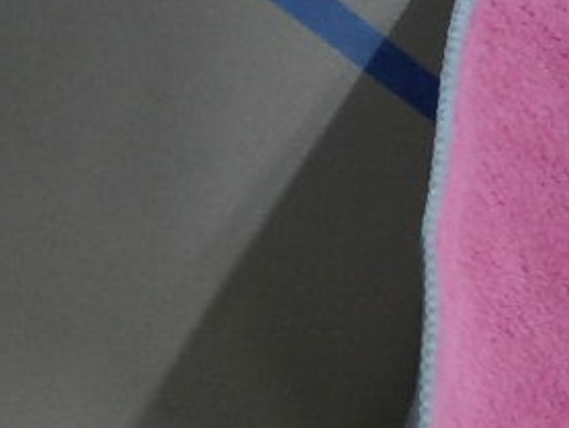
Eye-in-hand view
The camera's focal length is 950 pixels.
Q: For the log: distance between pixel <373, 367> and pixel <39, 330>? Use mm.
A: about 80 mm
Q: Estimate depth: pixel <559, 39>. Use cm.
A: about 25.1 cm
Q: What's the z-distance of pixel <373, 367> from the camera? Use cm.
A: about 23.3 cm
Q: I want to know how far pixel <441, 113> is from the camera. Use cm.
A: about 23.9 cm
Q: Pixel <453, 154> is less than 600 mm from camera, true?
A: yep
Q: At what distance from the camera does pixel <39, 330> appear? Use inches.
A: about 8.1 in
